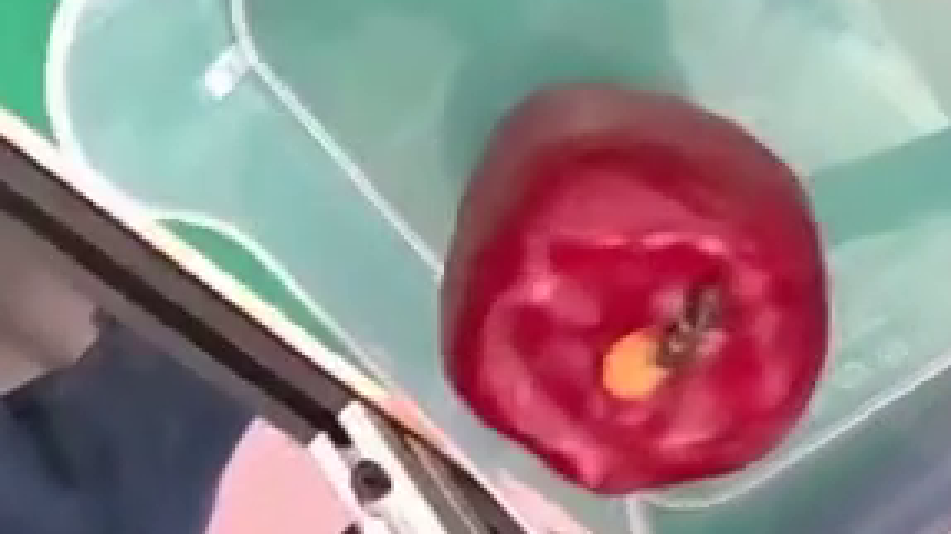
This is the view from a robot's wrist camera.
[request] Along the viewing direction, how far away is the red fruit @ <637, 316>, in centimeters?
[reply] 15.7
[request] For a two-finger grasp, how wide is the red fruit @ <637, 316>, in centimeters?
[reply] 5.9
